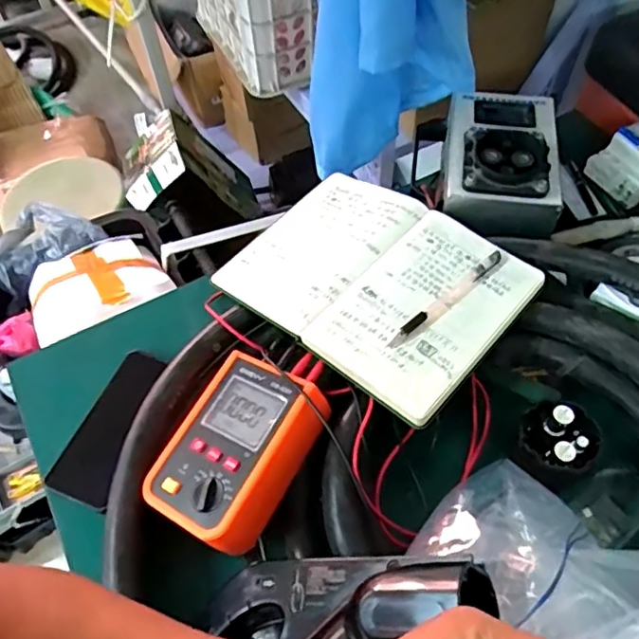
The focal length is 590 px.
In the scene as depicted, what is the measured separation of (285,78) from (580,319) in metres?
0.72

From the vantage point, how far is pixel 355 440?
1.683 feet

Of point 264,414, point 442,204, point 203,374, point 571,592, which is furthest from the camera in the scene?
point 442,204

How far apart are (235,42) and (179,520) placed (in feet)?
2.83

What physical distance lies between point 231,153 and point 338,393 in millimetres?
1552

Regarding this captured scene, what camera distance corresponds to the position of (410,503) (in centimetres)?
56.0

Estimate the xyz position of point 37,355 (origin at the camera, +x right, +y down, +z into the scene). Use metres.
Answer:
(-0.323, 0.041, 0.671)

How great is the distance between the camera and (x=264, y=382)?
1.757 feet

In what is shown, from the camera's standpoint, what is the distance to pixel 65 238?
114.7 cm

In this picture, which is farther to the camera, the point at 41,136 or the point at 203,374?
the point at 41,136

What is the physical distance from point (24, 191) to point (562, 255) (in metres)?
1.25

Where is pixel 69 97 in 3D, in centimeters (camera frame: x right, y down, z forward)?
(-91.9, -81.8, 215.4)

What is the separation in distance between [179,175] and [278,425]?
84.3 cm

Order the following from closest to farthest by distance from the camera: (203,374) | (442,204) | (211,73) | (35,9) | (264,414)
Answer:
(264,414) → (203,374) → (442,204) → (211,73) → (35,9)

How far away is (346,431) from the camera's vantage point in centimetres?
52.6

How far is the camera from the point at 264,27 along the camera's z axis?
95.2 centimetres

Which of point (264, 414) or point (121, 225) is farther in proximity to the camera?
point (121, 225)

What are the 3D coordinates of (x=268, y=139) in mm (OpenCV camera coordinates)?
(-154, -546, 1781)

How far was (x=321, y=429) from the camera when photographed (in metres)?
0.55

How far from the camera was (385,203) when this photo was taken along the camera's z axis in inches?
25.85

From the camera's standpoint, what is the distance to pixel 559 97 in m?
1.00

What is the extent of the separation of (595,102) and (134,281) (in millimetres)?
795

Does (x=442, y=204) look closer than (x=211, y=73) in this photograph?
Yes
